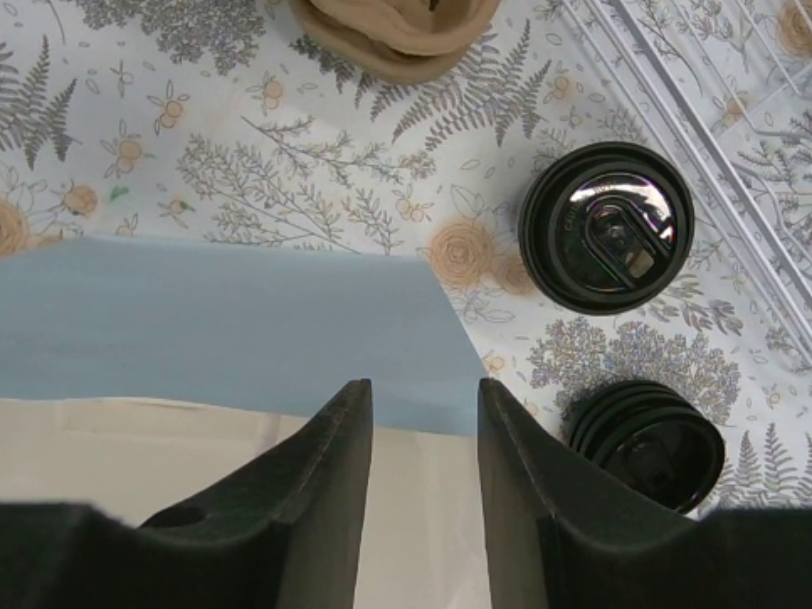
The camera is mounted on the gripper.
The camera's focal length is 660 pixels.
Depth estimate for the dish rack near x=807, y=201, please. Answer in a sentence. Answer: The camera sees the dish rack at a depth of 44.3 cm.
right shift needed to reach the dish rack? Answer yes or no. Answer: Yes.
